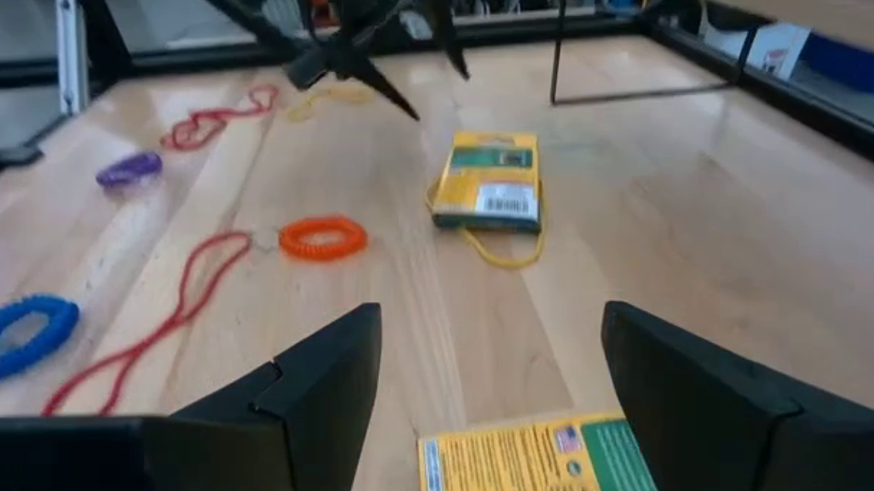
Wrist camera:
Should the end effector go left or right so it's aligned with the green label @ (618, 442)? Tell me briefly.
Right.

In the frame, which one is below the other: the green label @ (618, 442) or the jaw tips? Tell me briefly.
In the frame, the green label @ (618, 442) is below the jaw tips.

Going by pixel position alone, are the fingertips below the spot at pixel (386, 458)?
No.

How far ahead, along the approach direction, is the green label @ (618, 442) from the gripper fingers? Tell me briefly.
Approximately 50mm.

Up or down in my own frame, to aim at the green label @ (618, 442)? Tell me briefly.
It's down.

